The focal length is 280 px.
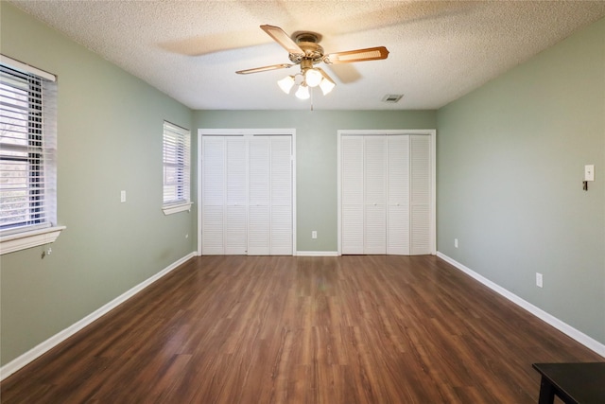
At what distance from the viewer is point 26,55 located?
1.95m

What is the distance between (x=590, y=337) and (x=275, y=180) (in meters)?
3.97

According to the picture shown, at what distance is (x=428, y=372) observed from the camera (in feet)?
5.92

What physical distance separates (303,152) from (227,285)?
2449 mm

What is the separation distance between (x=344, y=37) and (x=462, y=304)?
2795 millimetres

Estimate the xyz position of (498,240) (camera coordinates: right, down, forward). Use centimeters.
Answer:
(225, 45, 317)

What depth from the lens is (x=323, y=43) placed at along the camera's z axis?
7.94 ft

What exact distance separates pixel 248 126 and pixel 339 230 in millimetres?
2354

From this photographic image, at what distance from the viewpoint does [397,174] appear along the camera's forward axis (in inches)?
185

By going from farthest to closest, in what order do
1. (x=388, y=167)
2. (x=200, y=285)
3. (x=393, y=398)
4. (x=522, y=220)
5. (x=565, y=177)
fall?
(x=388, y=167)
(x=200, y=285)
(x=522, y=220)
(x=565, y=177)
(x=393, y=398)

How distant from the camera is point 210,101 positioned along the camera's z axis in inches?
163

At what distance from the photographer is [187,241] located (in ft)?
14.9

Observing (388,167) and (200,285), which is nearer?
(200,285)

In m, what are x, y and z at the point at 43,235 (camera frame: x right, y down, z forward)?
(-1.90, 0.24, 2.04)

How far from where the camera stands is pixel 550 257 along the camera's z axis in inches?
97.5

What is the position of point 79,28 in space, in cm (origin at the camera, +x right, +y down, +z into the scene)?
(-176, -137, 218)

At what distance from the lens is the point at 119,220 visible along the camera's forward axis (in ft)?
9.50

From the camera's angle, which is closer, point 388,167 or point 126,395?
point 126,395

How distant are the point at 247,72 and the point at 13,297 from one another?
2.34 m

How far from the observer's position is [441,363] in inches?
74.4

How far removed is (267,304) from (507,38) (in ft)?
10.6

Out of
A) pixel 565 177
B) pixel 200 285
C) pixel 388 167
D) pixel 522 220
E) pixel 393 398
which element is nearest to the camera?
pixel 393 398

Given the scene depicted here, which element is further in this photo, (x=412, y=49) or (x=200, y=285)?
(x=200, y=285)
